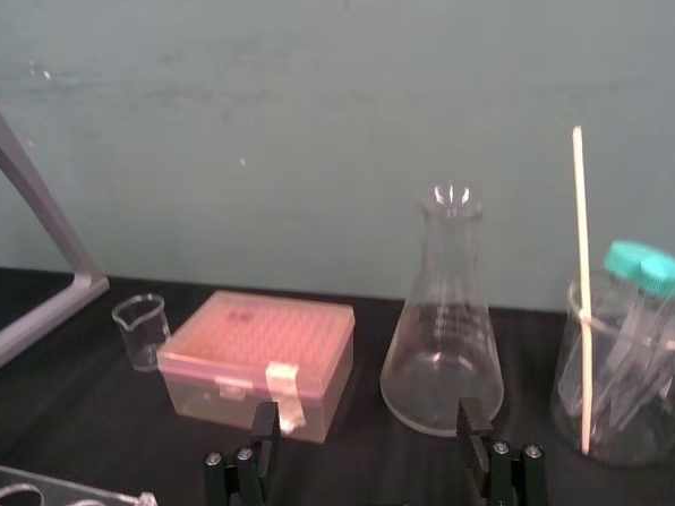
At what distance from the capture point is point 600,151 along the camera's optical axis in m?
0.57

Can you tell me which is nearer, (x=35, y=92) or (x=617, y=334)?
(x=617, y=334)

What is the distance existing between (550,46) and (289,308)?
455mm

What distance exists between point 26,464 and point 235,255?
0.51 metres

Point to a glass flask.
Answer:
[442,356]

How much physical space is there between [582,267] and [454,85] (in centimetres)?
38.6

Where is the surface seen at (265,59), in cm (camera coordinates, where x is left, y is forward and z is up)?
(9.9, 61.5, 26.6)

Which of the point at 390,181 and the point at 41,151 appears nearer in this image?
the point at 390,181

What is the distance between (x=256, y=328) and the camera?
0.32m

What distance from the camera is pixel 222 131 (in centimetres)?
67.8

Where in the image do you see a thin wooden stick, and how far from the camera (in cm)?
(583, 288), 25.8 cm

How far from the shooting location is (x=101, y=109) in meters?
0.71

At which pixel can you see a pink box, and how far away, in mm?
[259, 356], 289 mm

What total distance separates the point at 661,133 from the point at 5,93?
38.35 inches

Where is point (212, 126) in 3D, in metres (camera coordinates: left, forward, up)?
(0.189, 0.678, 0.192)

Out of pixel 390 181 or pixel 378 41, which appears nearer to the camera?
pixel 378 41

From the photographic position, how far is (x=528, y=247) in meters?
0.65

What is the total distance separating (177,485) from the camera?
263 mm

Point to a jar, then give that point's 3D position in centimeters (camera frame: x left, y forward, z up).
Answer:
[626,389], at (-16.1, 24.3, -7.6)

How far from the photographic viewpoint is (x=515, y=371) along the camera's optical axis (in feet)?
1.08

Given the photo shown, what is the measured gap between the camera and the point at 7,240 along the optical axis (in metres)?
0.88
